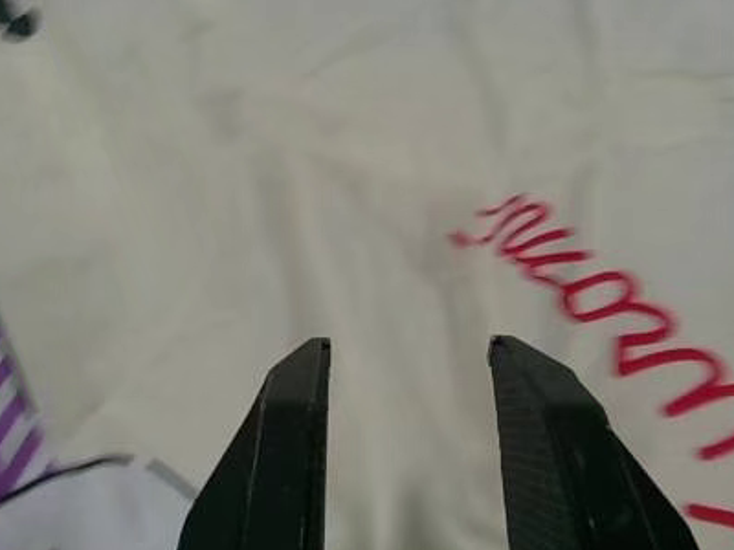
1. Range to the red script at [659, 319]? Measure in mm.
Around 170 millimetres.
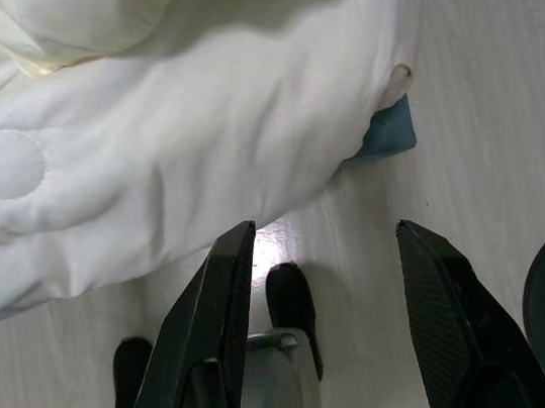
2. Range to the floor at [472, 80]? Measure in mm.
Around 558 millimetres.
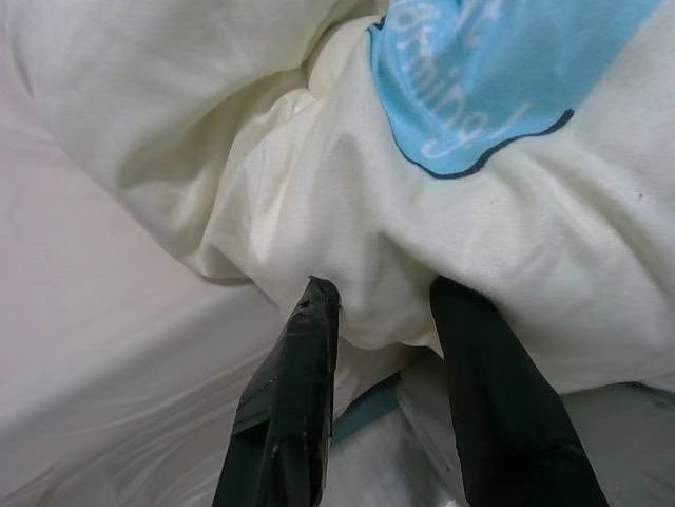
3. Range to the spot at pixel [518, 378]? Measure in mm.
Around 69 millimetres.
